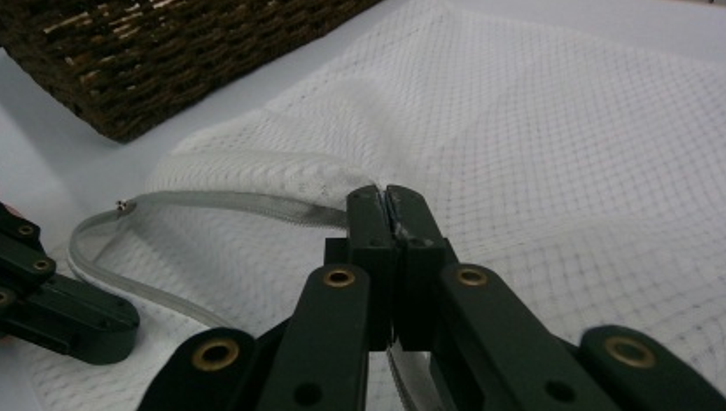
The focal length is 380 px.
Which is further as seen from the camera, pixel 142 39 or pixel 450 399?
pixel 142 39

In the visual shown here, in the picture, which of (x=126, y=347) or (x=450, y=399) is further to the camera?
(x=126, y=347)

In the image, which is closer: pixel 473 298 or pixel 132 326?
pixel 473 298

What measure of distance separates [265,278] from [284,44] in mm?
219

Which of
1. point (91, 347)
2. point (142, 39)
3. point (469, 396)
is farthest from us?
point (142, 39)

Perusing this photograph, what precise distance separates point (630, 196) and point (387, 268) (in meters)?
0.163

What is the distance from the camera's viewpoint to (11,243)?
0.146 metres

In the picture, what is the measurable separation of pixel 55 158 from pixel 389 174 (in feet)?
0.764

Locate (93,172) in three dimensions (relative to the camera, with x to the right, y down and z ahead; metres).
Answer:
(-0.175, -0.022, 0.245)

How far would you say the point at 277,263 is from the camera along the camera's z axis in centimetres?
16.9

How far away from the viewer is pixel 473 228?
0.596 feet

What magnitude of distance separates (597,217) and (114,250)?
0.788 ft

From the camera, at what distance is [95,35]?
21.9 centimetres

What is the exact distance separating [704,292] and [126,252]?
0.850 feet

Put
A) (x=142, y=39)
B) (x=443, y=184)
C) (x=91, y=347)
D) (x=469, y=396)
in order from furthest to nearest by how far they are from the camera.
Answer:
(x=142, y=39)
(x=443, y=184)
(x=91, y=347)
(x=469, y=396)

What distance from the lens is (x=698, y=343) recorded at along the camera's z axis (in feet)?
0.450

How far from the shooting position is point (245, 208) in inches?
7.24

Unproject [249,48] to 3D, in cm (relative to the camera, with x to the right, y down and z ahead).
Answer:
(-8.7, -12.0, 28.8)

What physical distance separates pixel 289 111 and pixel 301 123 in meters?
0.019

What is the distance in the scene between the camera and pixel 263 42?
295 millimetres

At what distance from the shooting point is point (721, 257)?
0.520ft

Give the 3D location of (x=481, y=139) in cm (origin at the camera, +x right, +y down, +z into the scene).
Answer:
(6.9, -3.9, 22.2)

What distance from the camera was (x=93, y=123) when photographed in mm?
255
